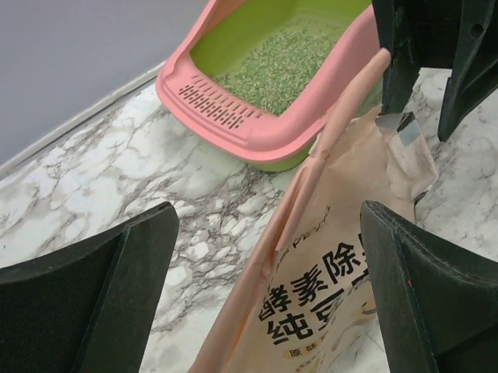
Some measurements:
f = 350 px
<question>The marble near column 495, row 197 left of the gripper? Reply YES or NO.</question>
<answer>NO</answer>
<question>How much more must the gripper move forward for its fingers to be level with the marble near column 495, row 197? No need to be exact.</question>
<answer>0.16 meters</answer>
